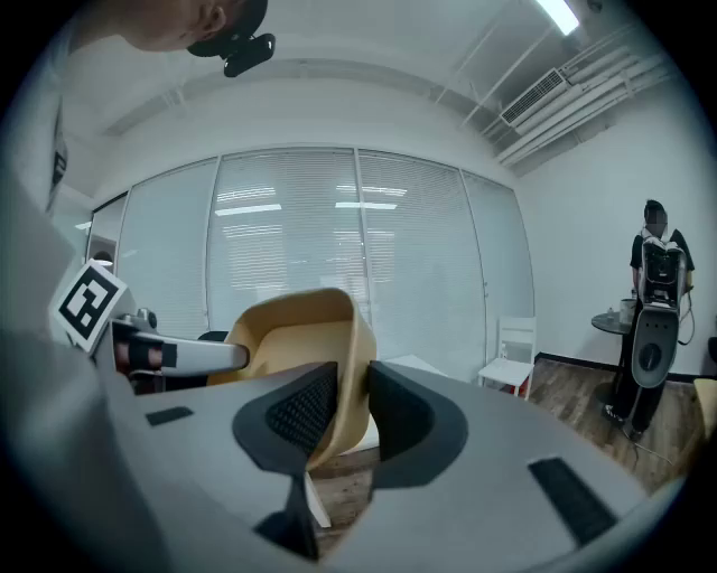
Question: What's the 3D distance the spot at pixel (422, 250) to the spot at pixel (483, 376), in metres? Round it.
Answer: approximately 1.18 metres

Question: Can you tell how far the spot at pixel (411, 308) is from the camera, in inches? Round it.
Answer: approximately 46 inches

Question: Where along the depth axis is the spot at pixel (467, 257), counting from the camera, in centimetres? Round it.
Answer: approximately 131 centimetres

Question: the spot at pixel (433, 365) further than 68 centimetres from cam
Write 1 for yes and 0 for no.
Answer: 1

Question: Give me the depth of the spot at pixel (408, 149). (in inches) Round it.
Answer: approximately 50 inches

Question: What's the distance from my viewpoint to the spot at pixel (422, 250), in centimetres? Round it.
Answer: approximately 123 centimetres

